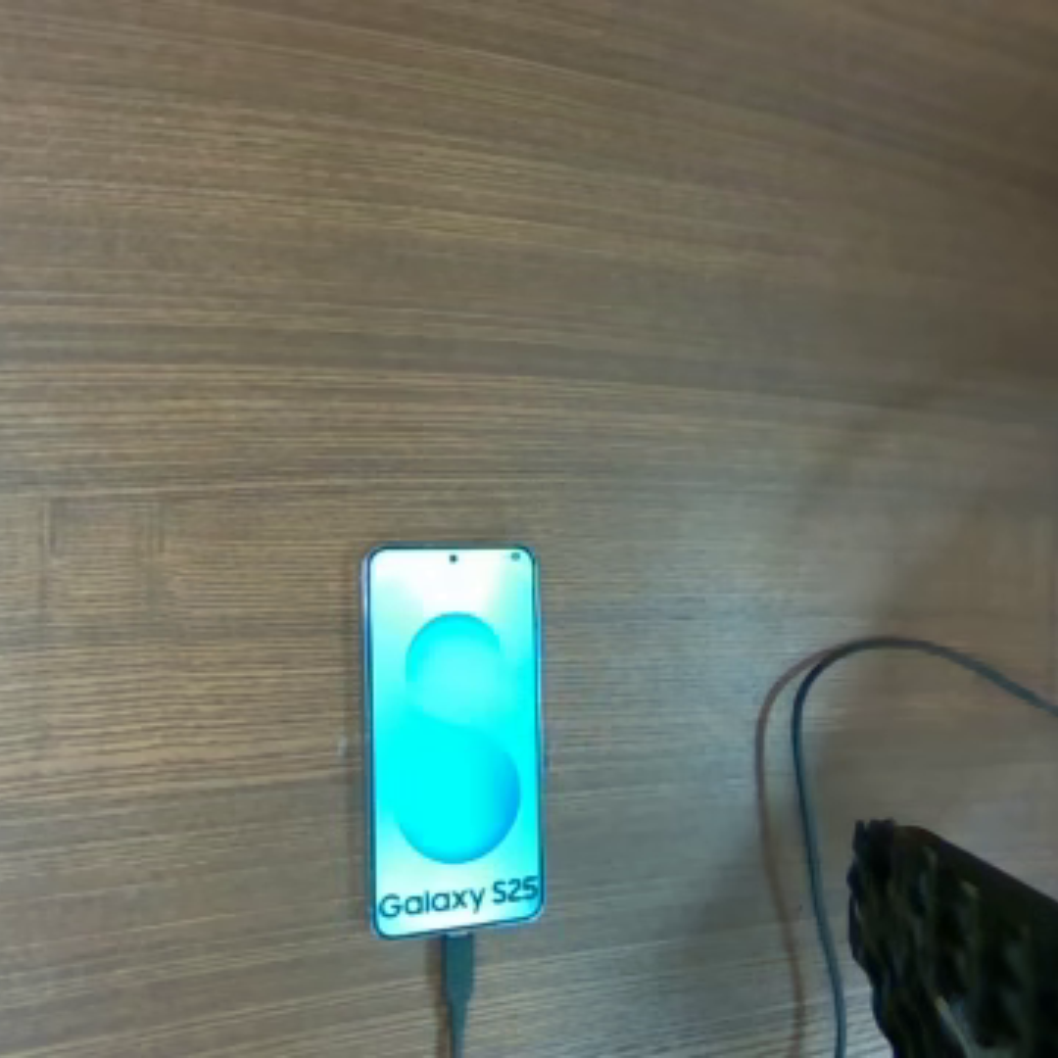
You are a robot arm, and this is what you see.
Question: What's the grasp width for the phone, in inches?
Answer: 2.8 inches

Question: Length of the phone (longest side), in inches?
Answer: 5.7 inches

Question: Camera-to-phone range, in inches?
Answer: 14.4 inches

